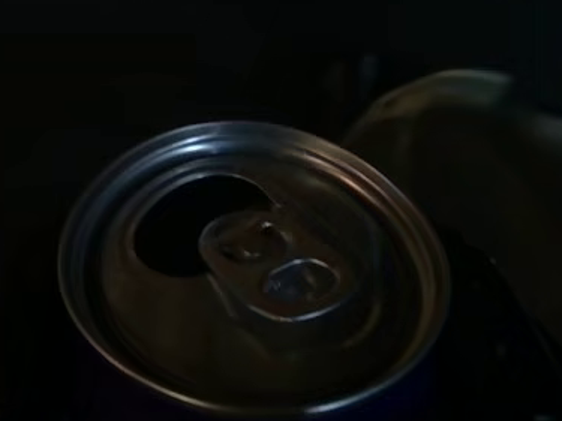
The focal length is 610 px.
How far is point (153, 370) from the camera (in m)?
0.066
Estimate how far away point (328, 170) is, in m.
0.086
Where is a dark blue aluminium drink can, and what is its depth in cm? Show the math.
Location: (254, 285)
Opposite edges: (79, 328), (441, 325)
Size in the image = √((441 - 79)² + (328 - 325)²) = 362 px
Actual size ≈ 4.2 cm
Depth = focal length × actual size / size in the image = 610 × 4.2 / 362 = 7.1 cm
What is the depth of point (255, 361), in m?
0.068
